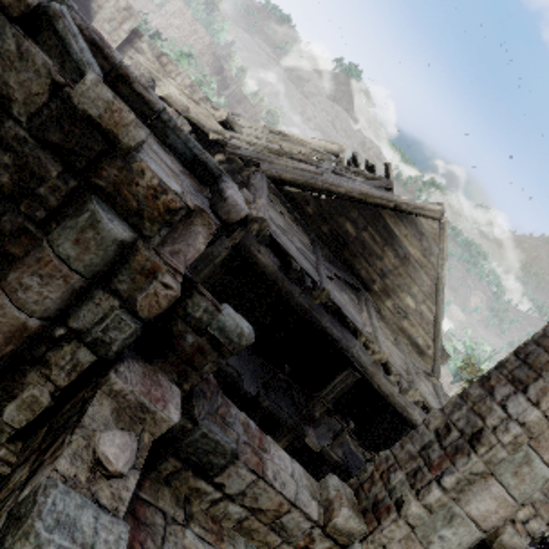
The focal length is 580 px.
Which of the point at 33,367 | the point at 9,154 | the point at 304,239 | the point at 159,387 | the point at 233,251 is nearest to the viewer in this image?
the point at 9,154

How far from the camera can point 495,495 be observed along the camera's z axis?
7123mm

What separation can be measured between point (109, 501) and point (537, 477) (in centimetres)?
541

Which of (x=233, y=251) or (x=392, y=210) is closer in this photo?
(x=233, y=251)

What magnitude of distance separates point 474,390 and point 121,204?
229 inches

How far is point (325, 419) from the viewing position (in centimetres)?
1615

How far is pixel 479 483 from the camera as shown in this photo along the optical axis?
23.9ft

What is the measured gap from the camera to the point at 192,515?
6.81 m

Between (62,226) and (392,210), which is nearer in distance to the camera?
(62,226)

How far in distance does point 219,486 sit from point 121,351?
2548mm

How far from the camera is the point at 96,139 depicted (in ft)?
15.1

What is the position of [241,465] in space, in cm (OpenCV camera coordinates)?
(-40, 238, 701)

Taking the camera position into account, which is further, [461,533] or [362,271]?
[362,271]

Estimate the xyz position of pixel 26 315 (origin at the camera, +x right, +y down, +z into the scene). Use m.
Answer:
(-1.93, 0.34, 4.71)

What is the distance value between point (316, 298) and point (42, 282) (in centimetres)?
876

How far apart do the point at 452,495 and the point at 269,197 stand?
8350mm

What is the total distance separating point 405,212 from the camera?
15213mm

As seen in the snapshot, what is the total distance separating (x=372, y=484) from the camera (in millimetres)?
8181

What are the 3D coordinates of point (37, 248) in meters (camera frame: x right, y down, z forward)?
(-1.83, -0.18, 4.71)

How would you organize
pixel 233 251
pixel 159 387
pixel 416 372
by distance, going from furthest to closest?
pixel 416 372
pixel 233 251
pixel 159 387

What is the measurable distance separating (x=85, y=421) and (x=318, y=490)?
4290 mm

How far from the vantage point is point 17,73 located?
4.39 meters

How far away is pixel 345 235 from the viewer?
15.3 meters
